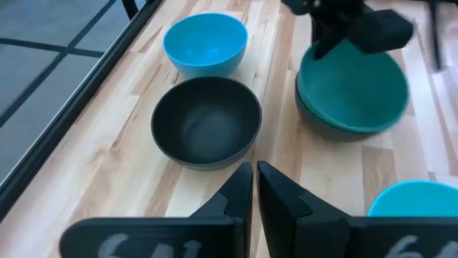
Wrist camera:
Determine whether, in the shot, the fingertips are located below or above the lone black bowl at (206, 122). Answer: Below
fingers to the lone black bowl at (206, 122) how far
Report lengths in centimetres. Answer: About 27.6 centimeters
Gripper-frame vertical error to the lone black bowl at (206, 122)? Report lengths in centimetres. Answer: Down 6.0 centimeters
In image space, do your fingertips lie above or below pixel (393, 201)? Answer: Above
